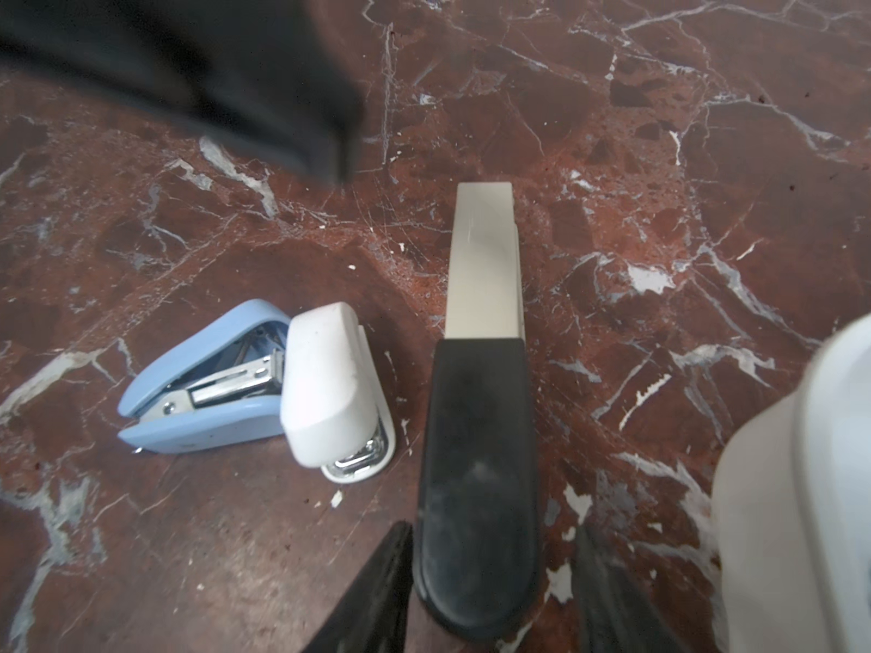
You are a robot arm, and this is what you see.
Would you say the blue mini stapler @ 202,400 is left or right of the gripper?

left

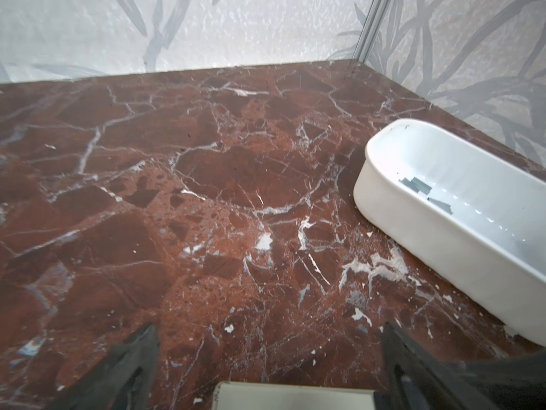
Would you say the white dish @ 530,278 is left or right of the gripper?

right

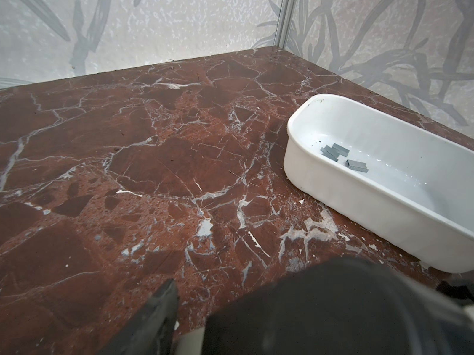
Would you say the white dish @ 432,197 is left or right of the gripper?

right

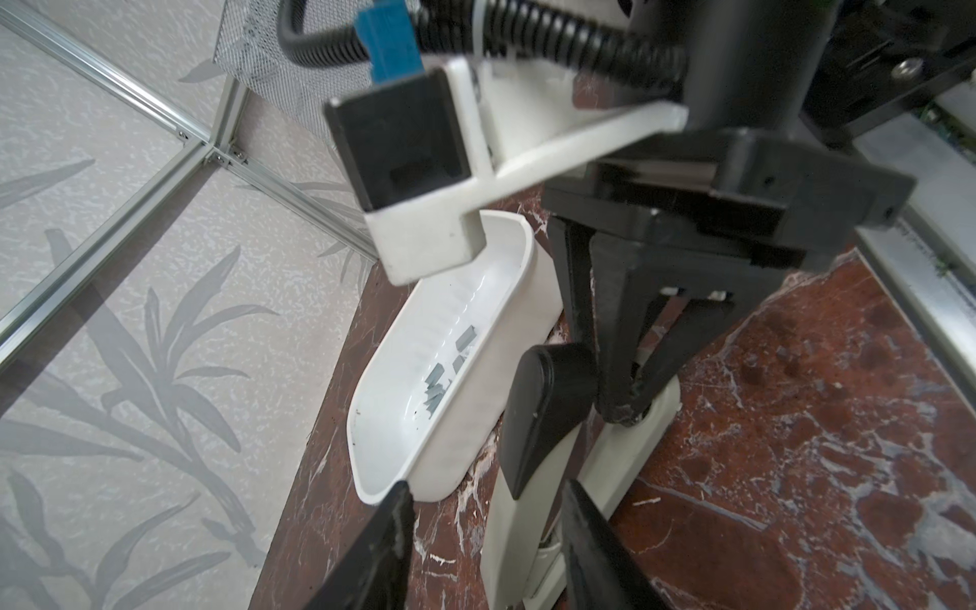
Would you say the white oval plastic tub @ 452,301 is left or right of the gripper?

left

